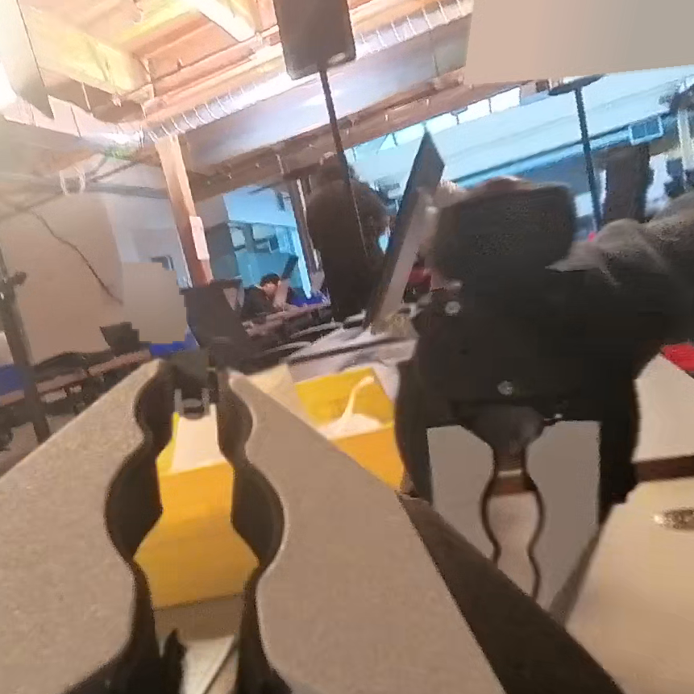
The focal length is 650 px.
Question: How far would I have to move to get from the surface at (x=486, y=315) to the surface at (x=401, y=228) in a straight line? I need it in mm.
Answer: Roughly 767 mm.

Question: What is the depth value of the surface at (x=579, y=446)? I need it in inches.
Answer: Roughly 10.9 in.

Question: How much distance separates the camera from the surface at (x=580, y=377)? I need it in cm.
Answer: Roughly 28.2 cm.

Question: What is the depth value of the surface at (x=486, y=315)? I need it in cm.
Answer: Roughly 29.6 cm.

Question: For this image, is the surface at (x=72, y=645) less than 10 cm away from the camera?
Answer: Yes.

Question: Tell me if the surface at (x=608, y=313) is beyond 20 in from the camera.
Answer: No.

